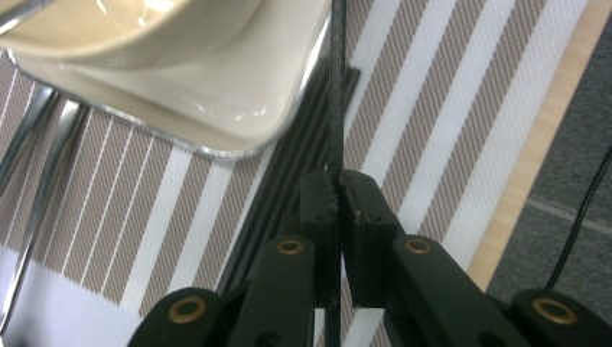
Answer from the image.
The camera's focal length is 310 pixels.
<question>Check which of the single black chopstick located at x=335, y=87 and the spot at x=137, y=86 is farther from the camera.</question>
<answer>The spot at x=137, y=86 is further away.</answer>
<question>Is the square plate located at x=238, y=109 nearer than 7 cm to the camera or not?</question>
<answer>No</answer>
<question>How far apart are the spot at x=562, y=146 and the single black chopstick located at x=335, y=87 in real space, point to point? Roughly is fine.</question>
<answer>I'd say 84 cm.</answer>
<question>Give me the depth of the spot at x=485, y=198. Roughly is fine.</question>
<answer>Its depth is about 14 cm.</answer>
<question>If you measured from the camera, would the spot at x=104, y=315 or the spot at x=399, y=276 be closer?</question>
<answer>The spot at x=399, y=276, I think.</answer>
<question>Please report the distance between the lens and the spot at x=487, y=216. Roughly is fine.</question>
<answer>Somewhere near 14 cm.</answer>
